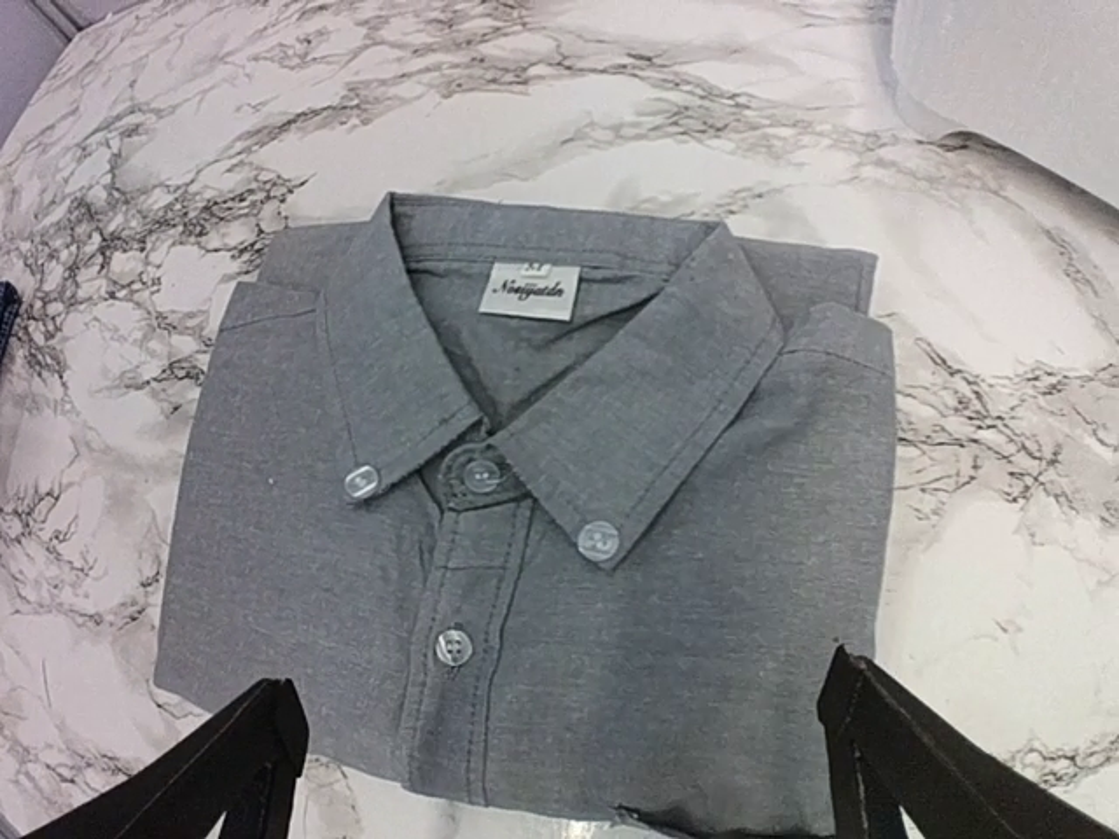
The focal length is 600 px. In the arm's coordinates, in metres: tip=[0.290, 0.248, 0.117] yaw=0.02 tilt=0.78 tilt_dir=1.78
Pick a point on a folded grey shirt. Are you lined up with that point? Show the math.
Folded grey shirt: at (700, 577)
Where the gripper would land, going straight down: (595, 670)
Error right in the picture ≈ 0.032 m
Error up in the picture ≈ 0.026 m
Picture right, in the arm's axes = (cos(yaw), sin(yaw)) = (cos(0.02), sin(0.02)) = (1.000, 0.020)
Picture up, in the arm's axes = (-sin(yaw), cos(yaw)) = (-0.020, 1.000)
Move = error right × picture right + error up × picture up = 0.032 × (1.000, 0.020) + 0.026 × (-0.020, 1.000) = (0.031, 0.027) m
New position = tip + move = (0.290, 0.248) + (0.031, 0.027) = (0.321, 0.275) m
Length of the move = √(0.031² + 0.027²) = 0.041 m
Lined up (within 0.02 m)? 0.041 ≥ 0.02, so no
